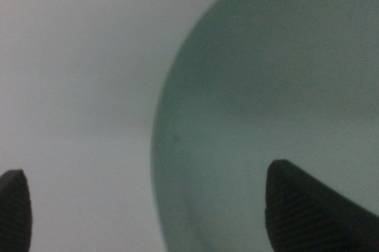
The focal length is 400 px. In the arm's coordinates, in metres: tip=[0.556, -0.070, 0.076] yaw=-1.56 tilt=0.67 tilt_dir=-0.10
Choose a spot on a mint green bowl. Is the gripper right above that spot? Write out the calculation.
Mint green bowl: pixel (297, 76)
Going straight down, the gripper lands at: (144, 196)
Offset right in the image ~ 0.070 m
Offset up in the image ~ 0.049 m
Image right, in the arm's axes = (cos(yaw), sin(yaw)) = (cos(-1.56), sin(-1.56)) = (0.011, -1.000)
Image up, in the arm's axes = (-sin(yaw), cos(yaw)) = (1.000, 0.011)
Move = offset right * image right + offset up * image up = 0.070 * (0.011, -1.000) + 0.049 * (1.000, 0.011) = (0.050, -0.069) m
Target = tip + move = (0.556, -0.070) + (0.050, -0.069) = (0.606, -0.139) m
Length of the move = sqrt(0.050**2 + (-0.069)**2) = 0.085 m
Lined up (within 0.02 m)? 0.085 >= 0.02, so no
